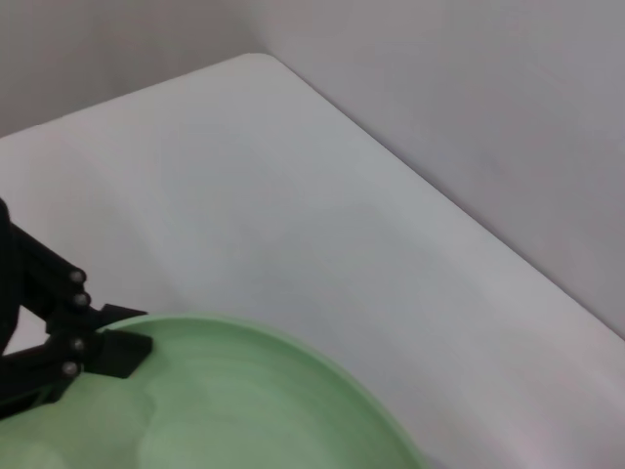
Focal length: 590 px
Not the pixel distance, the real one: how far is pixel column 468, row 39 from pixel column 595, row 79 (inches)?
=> That's roughly 4.1 inches.
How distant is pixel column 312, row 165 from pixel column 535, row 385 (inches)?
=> They're about 10.9 inches apart.
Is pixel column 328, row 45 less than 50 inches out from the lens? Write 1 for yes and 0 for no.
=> 1
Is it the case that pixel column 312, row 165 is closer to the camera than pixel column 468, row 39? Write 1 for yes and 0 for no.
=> 0
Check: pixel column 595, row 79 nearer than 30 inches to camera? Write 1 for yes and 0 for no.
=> 1
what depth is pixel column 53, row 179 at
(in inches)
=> 21.5 inches, roughly.
